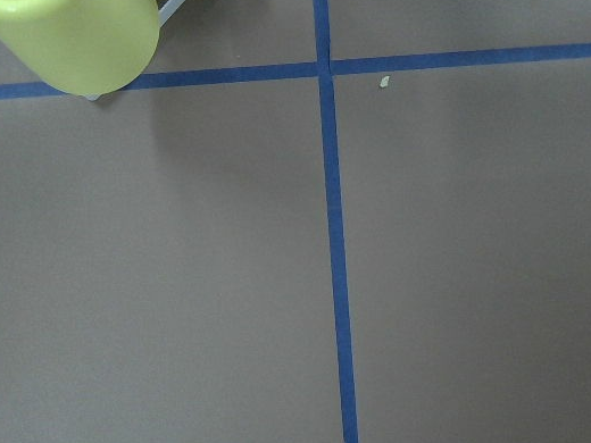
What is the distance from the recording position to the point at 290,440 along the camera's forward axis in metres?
0.36

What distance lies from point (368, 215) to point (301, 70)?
0.11 metres

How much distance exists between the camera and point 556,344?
1.172 ft

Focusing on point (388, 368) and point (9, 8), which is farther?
point (388, 368)

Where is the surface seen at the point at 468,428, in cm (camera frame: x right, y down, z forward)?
(11.9, 14.2, 35.8)

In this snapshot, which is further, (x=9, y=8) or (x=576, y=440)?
(x=576, y=440)

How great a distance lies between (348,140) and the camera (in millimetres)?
360

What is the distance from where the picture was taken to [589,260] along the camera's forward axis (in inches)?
14.06

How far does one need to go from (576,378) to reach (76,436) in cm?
34.6

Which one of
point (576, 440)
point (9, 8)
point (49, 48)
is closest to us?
point (9, 8)

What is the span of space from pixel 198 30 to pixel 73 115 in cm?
10.2

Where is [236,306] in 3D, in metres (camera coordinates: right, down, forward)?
(-0.040, 0.058, 0.360)

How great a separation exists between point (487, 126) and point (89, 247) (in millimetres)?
282

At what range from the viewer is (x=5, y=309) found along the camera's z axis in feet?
1.18

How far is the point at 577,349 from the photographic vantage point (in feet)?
1.17

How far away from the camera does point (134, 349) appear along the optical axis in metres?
0.36

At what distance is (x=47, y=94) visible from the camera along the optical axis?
0.36 m

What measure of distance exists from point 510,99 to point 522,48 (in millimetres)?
35

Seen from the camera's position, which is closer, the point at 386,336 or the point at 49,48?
the point at 49,48

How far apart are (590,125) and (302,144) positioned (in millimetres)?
194

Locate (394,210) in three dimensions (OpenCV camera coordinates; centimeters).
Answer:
(6.7, -0.7, 35.9)

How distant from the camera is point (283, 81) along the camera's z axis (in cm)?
36.0

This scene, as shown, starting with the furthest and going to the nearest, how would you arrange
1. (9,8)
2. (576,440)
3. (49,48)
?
(576,440)
(49,48)
(9,8)
